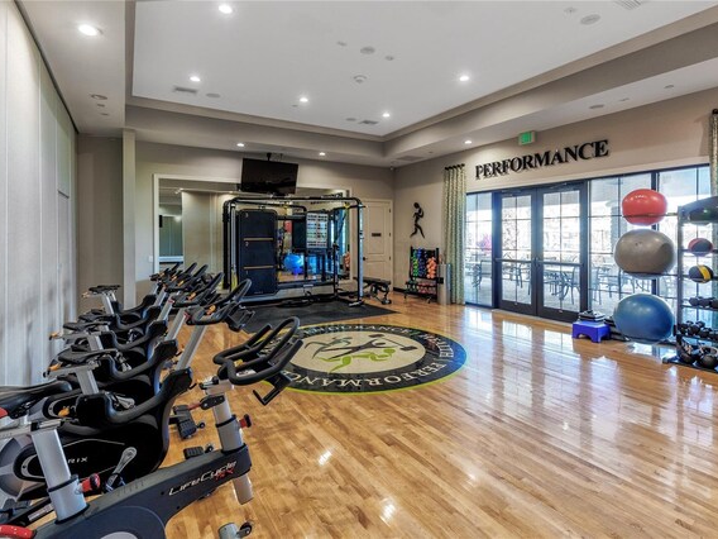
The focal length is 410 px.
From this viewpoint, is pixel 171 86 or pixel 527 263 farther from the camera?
pixel 527 263

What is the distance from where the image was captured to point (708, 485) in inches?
97.8

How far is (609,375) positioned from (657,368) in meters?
0.71

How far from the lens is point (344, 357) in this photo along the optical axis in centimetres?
517

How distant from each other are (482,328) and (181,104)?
6.23m

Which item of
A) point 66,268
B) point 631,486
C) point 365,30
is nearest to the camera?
point 631,486

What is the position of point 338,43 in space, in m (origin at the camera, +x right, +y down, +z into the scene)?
(-0.24, -2.57, 4.69)

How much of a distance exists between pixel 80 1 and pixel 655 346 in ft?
24.0

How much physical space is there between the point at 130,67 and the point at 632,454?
667 centimetres

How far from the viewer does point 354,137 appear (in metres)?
8.90

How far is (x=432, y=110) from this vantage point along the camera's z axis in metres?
7.27

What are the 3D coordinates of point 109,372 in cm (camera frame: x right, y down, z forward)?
(-148, 61, 245)

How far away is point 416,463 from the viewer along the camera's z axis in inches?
108

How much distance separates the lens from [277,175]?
9.01 m

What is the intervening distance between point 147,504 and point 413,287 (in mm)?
8457

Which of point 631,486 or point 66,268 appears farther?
point 66,268

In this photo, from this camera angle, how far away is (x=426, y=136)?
8.04 m

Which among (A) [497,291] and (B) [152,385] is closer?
(B) [152,385]

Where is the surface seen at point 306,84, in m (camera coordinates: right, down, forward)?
(-0.76, -2.67, 5.95)

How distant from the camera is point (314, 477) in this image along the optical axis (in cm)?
261

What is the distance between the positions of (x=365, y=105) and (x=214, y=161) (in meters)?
3.50

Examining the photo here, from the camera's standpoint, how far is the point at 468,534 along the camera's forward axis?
209cm

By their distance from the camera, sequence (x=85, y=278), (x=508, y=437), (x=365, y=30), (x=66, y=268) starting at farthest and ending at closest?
(x=85, y=278) → (x=66, y=268) → (x=365, y=30) → (x=508, y=437)
